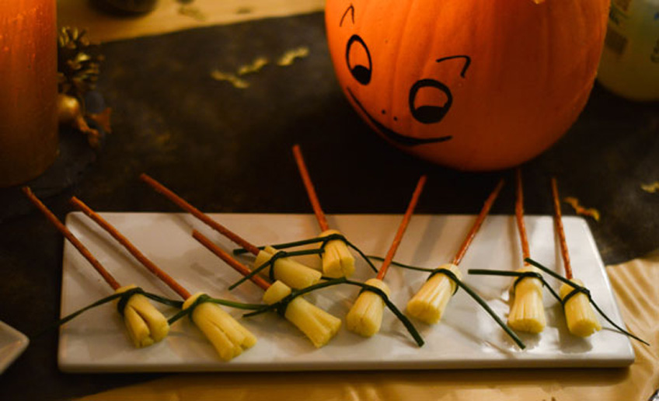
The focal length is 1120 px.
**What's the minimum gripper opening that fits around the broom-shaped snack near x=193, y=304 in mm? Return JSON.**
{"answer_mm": 18}

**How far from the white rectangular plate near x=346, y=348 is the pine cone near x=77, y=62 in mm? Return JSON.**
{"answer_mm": 234}

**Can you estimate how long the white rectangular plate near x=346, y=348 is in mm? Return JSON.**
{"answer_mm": 282}

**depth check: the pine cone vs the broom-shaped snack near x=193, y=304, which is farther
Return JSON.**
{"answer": "pine cone"}

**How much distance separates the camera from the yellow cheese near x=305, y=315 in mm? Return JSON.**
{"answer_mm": 548}

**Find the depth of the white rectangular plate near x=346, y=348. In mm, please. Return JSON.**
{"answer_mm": 552}

